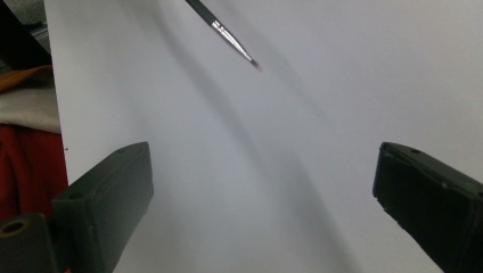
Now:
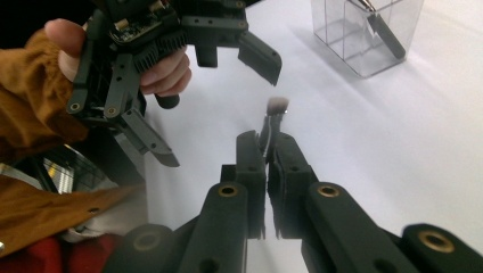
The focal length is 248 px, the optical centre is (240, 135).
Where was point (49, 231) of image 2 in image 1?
out of view
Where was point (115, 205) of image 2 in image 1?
[13, 89]
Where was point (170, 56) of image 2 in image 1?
out of view
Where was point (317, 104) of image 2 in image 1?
out of view
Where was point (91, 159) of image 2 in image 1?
out of view
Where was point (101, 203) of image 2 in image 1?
out of view
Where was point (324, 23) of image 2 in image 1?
out of view
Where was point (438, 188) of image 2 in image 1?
[426, 60]
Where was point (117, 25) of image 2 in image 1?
out of view
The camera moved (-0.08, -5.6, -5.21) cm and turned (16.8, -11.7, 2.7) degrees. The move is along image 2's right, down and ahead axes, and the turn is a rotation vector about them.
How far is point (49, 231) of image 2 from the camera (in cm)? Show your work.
Match in image 1: out of view, so can't triangulate
Depth ≈ 30.9 cm
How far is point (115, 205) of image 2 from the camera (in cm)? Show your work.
Match in image 1: (13, 89)
Lens distortion: small
With the camera's turn undone = (13, 89) rotated by (-16.8, 11.7, -2.7) degrees = (93, 172)
Shift in y = 172 - 205 = -33 px
Pixels from centre = 172 - 135 = 37 px
Depth = (focal length * move down - pixels from centre * move ahead) / shift = (248 * (-5.6) - 37 * (-5.21)) / (-33) = (-1388.8 - (-192.77)) / (-33) = -1196.03 / (-33) = 36.2 cm
